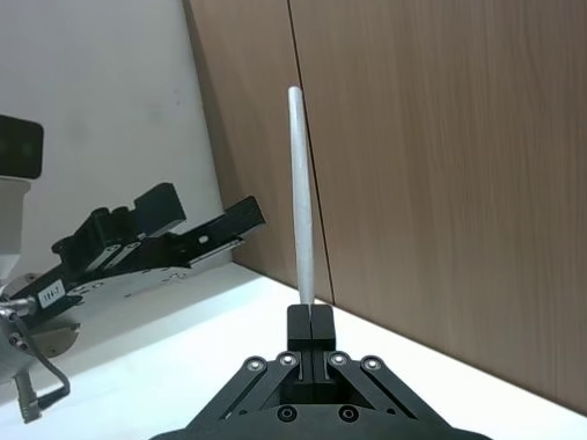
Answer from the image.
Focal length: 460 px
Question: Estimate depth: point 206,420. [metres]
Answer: 0.128m, roughly.

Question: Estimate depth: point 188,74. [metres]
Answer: 0.946m, roughly.

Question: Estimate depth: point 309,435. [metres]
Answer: 0.110m, roughly.

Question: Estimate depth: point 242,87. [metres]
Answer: 0.801m, roughly.

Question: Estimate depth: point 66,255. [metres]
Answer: 0.214m, roughly.

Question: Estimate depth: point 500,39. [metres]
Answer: 0.396m, roughly.

